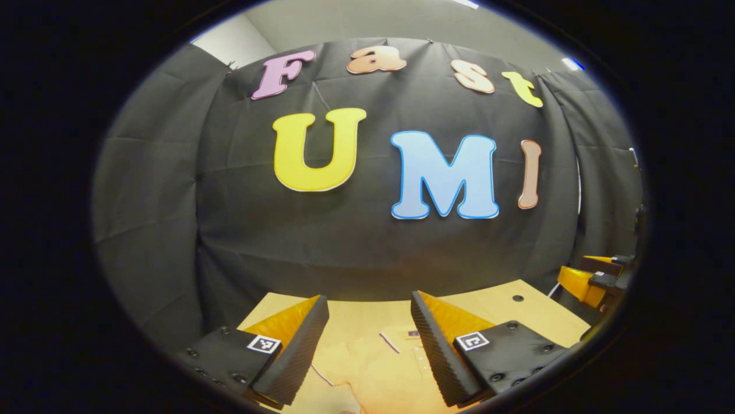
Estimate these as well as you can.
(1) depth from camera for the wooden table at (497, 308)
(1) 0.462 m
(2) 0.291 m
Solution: 1
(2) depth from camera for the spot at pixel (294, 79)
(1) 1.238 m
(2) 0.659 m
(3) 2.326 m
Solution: 2
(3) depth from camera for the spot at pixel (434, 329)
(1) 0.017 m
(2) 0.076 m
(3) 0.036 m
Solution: 2
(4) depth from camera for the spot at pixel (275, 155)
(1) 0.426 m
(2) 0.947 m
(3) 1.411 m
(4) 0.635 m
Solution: 4
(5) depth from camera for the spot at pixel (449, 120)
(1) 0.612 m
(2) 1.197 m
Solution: 1
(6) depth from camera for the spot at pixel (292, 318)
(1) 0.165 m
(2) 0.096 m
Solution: 2
